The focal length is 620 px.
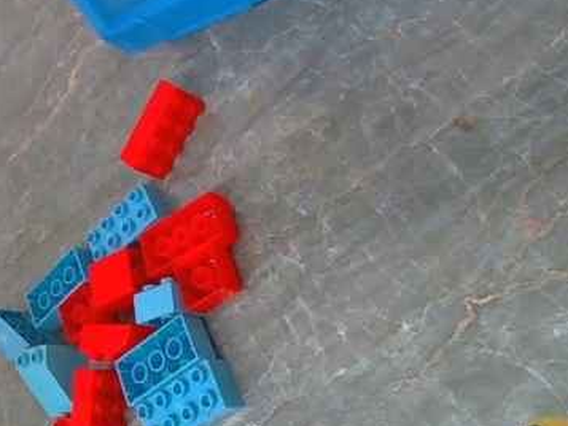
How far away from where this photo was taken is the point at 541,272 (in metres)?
0.30

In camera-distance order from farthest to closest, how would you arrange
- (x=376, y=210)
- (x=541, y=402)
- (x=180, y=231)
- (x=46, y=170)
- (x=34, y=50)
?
(x=34, y=50), (x=46, y=170), (x=180, y=231), (x=376, y=210), (x=541, y=402)

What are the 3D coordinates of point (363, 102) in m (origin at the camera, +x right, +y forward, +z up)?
(0.045, 0.372, 0.065)

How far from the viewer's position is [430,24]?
0.36 meters

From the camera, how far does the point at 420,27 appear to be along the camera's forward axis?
36.3 cm

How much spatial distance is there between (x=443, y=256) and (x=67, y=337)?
0.26 m

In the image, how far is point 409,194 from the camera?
34.5cm

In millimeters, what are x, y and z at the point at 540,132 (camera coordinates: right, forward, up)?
(122, 317, 39)

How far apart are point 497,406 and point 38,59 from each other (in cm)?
48.8

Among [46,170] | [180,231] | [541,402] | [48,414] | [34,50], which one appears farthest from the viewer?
[34,50]

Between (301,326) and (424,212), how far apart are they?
0.307 ft

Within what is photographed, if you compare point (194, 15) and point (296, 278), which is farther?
point (194, 15)

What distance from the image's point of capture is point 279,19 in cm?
42.0

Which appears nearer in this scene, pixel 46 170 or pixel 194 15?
pixel 194 15

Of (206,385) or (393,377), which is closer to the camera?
(393,377)

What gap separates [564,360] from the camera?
29.0 cm

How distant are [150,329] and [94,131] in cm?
19.0

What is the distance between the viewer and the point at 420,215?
339mm

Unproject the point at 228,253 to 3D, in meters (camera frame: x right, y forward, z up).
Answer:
(-0.036, 0.388, -0.025)

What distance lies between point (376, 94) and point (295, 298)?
12.7 centimetres

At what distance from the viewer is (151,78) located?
1.562 ft

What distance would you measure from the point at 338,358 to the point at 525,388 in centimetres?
9.4

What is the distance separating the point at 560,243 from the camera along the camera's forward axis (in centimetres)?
30.1
